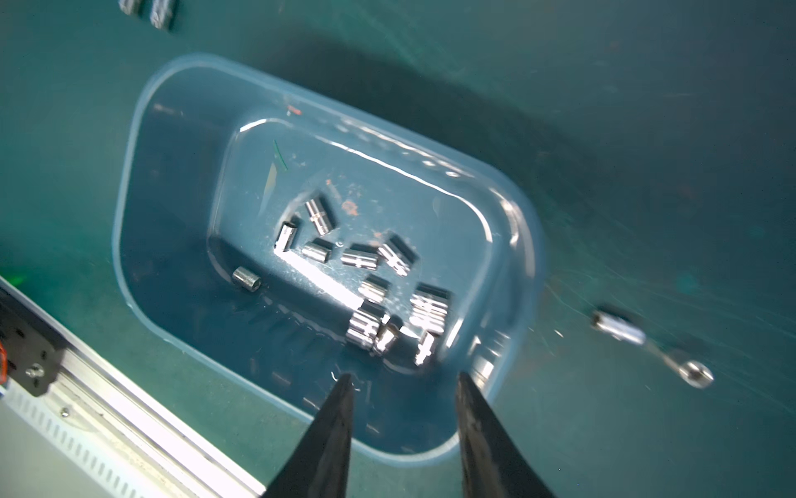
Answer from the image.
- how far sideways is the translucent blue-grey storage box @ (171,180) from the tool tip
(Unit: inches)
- left: 6 in
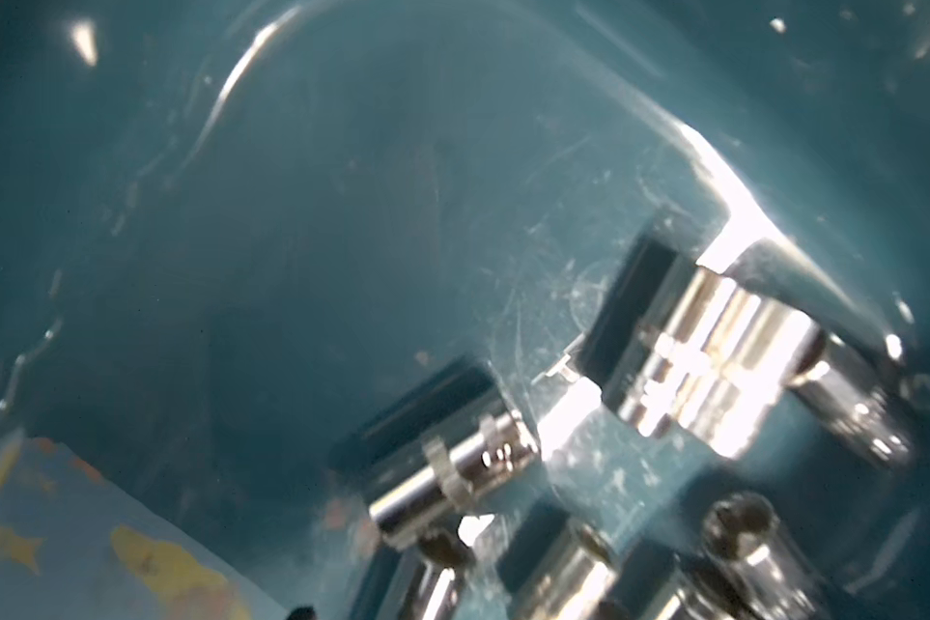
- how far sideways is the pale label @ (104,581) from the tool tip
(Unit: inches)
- left: 2 in
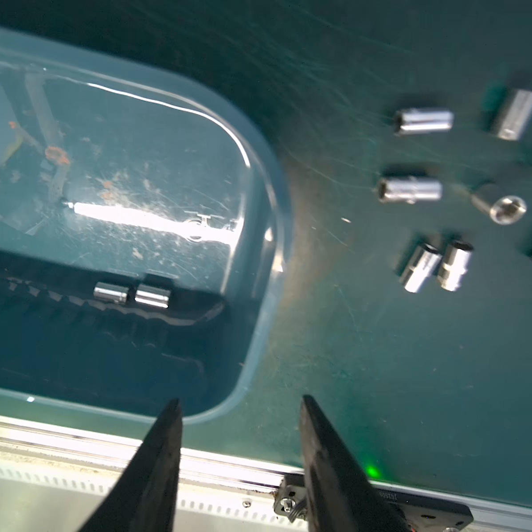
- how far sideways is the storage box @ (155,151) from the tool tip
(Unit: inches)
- left: 2 in
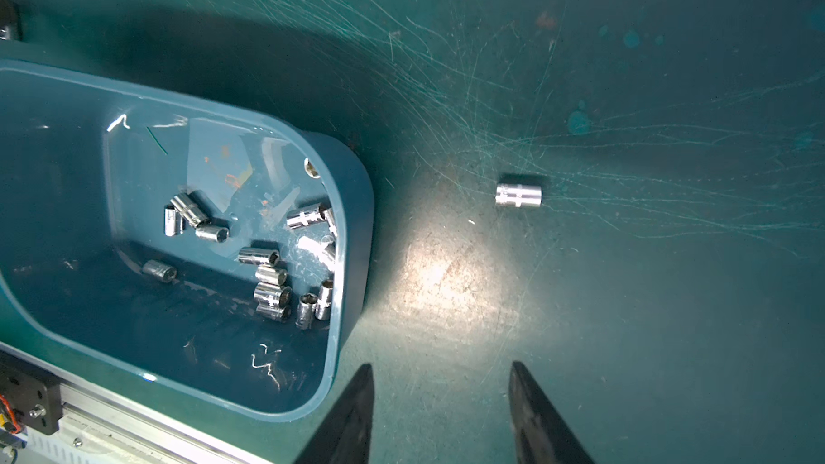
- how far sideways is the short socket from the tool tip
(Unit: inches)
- right: 2 in
